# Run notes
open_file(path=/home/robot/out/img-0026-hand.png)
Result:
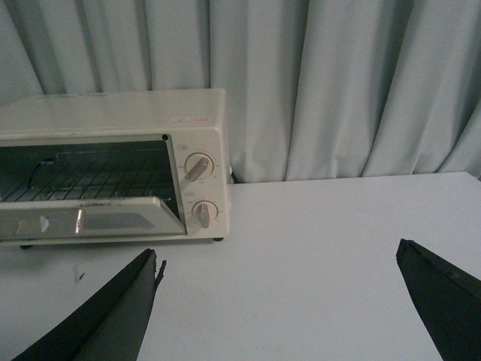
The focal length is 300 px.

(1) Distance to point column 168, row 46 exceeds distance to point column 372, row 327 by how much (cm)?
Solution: 11.9
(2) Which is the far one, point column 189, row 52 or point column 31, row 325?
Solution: point column 189, row 52
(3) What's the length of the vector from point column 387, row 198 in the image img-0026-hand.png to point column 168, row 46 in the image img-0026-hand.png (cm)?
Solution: 49.1
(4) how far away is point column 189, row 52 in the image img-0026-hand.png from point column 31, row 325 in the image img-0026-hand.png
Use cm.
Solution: 44.7
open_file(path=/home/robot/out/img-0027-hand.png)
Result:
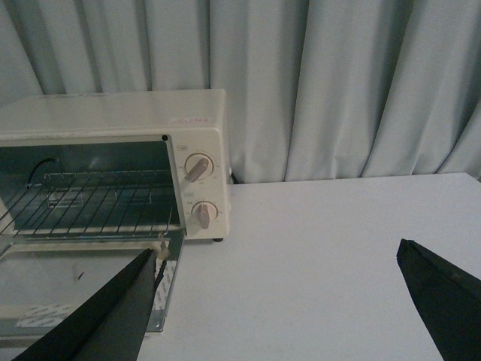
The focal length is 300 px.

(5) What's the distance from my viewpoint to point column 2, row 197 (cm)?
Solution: 44.2
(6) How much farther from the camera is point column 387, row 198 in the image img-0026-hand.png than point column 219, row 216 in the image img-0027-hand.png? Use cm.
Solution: 15.6
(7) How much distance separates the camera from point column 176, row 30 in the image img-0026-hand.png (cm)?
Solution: 46.5
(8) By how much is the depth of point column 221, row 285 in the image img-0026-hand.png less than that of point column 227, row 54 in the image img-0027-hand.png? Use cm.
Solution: 8.0
